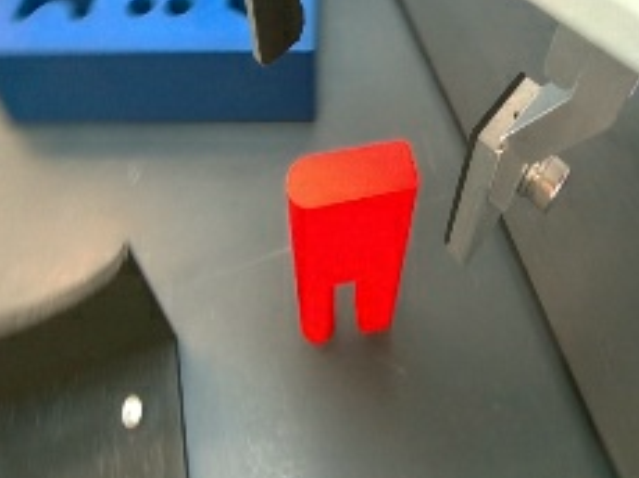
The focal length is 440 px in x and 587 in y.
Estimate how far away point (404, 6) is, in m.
0.38
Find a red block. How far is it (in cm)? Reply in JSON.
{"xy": [348, 209], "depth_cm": 17.1}
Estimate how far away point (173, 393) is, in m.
0.23
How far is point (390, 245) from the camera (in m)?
0.20
